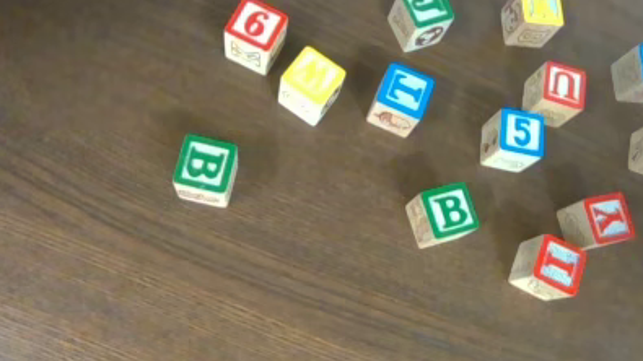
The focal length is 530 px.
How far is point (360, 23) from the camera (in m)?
0.38
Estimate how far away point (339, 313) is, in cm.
32.2
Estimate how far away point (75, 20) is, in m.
0.34
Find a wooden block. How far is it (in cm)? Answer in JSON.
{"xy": [422, 12], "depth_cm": 34.9}
